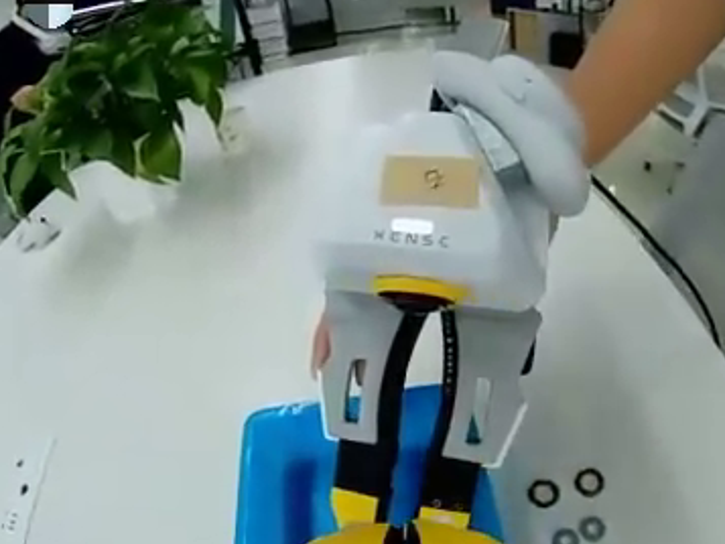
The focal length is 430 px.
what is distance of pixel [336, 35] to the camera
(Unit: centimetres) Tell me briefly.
The camera is separated from pixel [336, 35] by 565.1 cm.

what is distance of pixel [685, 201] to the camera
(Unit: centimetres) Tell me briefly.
The camera is separated from pixel [685, 201] by 33.0 cm.

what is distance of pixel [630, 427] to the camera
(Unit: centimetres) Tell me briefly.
The camera is separated from pixel [630, 427] by 22.2 cm.

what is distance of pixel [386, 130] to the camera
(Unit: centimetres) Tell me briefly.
The camera is separated from pixel [386, 130] by 12.0 cm.

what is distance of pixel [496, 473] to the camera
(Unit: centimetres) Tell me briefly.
The camera is separated from pixel [496, 473] by 21.9 cm.

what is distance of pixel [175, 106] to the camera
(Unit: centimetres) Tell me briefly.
The camera is separated from pixel [175, 106] by 51.6 cm.

